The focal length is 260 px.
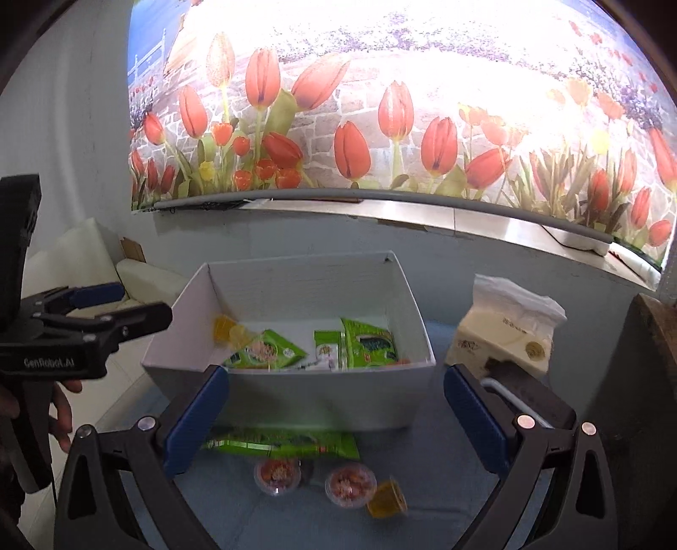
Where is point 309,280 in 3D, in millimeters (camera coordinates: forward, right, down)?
(384, -35, -17)

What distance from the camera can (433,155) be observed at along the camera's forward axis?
1.132ft

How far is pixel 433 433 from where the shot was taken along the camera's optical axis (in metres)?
0.253

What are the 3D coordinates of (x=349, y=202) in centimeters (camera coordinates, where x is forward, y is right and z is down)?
(52.6, 3.4, -18.8)

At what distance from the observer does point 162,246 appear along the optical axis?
804 millimetres

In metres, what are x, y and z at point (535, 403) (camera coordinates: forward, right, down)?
(0.192, 0.209, 0.116)

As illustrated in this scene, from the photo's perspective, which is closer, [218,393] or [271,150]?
[218,393]

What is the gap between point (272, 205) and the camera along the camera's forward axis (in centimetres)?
55.8

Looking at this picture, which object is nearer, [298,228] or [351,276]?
[351,276]

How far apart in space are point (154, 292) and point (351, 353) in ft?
2.888

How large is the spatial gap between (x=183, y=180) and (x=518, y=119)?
0.705m

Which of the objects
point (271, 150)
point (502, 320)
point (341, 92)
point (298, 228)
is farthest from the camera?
point (298, 228)

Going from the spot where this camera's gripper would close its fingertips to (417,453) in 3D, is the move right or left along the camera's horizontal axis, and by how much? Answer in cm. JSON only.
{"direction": "right", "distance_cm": 9.1}

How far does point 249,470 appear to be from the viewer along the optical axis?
227mm

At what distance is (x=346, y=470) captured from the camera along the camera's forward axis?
0.205 m

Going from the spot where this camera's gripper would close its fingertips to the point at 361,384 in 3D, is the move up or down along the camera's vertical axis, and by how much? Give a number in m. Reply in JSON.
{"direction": "down", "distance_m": 0.041}

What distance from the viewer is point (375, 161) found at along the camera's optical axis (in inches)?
15.07

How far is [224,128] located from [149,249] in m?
0.710

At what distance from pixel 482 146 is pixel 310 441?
1.485 ft

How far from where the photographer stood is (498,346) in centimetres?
25.9

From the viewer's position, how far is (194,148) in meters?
0.465

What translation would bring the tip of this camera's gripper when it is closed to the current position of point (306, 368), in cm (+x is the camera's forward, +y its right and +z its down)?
(19.8, -3.7, 6.3)

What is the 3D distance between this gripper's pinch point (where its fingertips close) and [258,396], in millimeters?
129

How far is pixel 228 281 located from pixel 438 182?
0.369 m

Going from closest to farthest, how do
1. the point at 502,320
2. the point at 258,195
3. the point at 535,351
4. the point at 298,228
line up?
1. the point at 535,351
2. the point at 502,320
3. the point at 258,195
4. the point at 298,228

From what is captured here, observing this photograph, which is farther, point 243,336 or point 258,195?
point 258,195

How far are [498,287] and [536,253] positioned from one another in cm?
20.6
